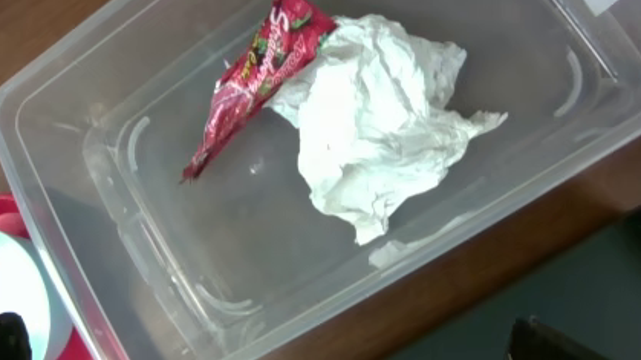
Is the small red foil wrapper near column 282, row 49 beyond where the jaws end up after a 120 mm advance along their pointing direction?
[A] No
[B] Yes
B
